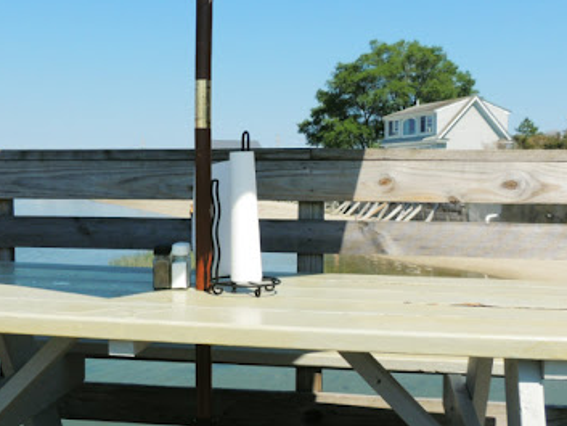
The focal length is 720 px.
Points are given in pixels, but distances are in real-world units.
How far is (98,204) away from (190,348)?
158ft

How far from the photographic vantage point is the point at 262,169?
114 inches

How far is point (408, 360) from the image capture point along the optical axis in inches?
102

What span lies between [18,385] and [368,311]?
3.31ft

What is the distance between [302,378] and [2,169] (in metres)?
1.52

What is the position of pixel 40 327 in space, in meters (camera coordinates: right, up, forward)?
(-0.54, -0.25, 1.58)

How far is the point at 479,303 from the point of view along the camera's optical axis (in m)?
1.92

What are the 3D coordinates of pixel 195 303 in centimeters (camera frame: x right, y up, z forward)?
(-23, -23, 184)

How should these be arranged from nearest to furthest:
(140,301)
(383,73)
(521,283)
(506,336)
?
(506,336), (140,301), (521,283), (383,73)

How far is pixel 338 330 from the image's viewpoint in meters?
1.50

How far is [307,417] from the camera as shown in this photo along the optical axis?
2.86 metres

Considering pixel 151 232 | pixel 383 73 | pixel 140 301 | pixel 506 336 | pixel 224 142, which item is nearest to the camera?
pixel 506 336

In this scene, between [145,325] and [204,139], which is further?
[204,139]

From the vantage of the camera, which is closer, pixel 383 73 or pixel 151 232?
pixel 151 232

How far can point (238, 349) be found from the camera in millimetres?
2721

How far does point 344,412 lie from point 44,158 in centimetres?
159

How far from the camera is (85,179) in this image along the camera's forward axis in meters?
2.93

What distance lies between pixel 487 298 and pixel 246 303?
0.67 meters

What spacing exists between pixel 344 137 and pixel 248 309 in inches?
1755

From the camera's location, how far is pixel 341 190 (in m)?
2.85

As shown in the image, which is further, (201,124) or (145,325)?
(201,124)

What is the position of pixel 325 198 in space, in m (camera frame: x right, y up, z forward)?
(0.16, 0.06, 2.88)

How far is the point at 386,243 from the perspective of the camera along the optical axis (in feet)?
9.45
